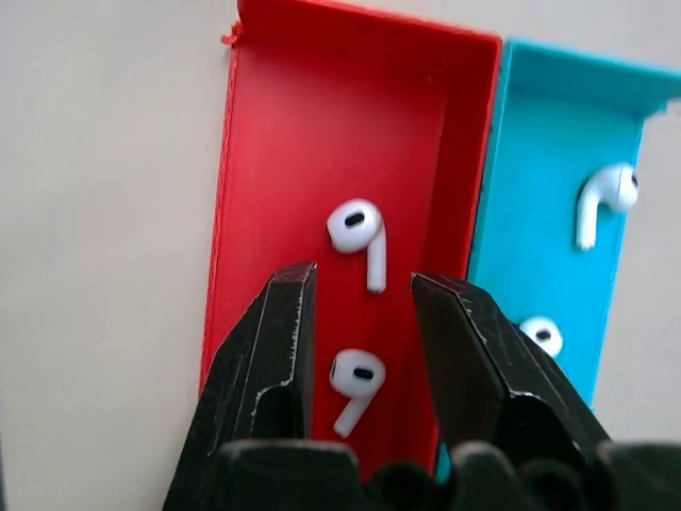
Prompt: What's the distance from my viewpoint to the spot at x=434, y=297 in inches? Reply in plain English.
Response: The depth is 3.3 inches.

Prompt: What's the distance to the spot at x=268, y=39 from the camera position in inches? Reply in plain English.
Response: I'd estimate 4.6 inches.

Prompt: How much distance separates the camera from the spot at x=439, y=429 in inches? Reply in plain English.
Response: The camera is 3.1 inches from the spot at x=439, y=429.

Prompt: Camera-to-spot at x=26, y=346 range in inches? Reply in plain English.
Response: I'd estimate 4.6 inches.

